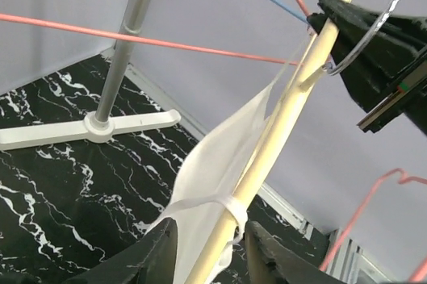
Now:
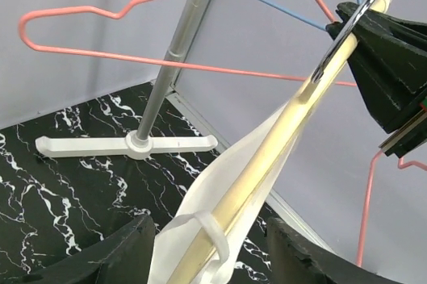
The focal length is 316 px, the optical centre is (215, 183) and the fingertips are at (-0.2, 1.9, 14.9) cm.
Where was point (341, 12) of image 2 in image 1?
[323, 5]
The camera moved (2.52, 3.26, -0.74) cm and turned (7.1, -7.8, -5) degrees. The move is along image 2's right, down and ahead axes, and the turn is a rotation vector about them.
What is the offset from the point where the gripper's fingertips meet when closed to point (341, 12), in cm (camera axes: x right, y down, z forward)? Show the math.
Match in image 1: (323, 5)
Lens distortion: small
With the camera's turn undone = (323, 5) rotated by (-7.1, 7.8, 5) degrees = (379, 56)
Disparity in y = 56 - 12 = 44 px
Pixels from centre = 56 - 183 = -127 px
Depth = (focal length · move down - pixels from centre · move ahead) / disparity = (316 · 3.26 - (-127) · (-0.74)) / 44 = (1030.16 - 93.98) / 44 = 936.18 / 44 = 21.3 cm
Right of the camera ≈ 8.6 cm
Down from the camera ≈ -11.7 cm
From the fingertips = (right, down, depth) - fingertips = (8.6, -11.7, 21.3) - (-0.2, 1.9, 14.9) = (8.8, -13.6, 6.4) cm
Between the fingers? no
